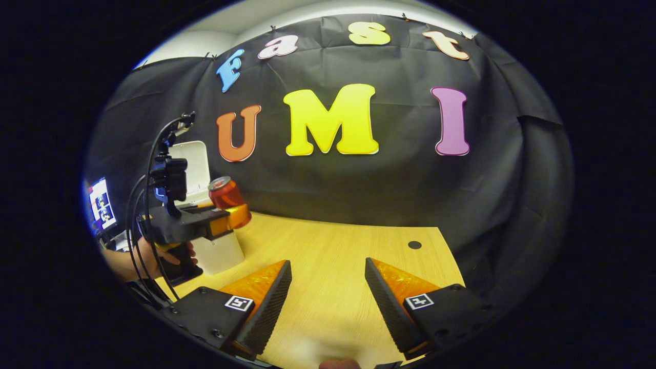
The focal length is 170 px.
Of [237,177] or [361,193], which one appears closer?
[361,193]

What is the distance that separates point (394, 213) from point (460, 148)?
0.40m

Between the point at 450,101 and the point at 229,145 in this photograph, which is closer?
the point at 450,101

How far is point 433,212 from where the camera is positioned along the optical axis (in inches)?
22.88

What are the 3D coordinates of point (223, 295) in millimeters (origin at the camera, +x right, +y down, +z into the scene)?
(-66, 74, 65)

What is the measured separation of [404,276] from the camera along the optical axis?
0.343ft

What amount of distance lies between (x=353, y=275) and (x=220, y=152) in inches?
34.45

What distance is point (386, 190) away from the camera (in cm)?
58.9

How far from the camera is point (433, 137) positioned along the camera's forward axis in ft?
1.48

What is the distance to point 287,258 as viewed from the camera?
0.52m

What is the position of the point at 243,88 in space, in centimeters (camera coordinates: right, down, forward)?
(-41.7, -56.4, 57.1)

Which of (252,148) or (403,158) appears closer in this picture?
(403,158)

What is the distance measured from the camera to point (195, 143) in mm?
409

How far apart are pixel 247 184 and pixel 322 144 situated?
0.44m

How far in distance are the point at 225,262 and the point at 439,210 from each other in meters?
0.83

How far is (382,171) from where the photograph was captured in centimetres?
55.4

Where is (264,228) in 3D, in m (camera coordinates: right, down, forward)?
(-0.303, 0.204, 0.705)

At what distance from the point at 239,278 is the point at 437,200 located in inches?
30.74

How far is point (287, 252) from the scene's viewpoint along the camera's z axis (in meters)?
0.54

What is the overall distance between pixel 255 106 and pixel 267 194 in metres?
0.47

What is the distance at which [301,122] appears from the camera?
0.56 meters
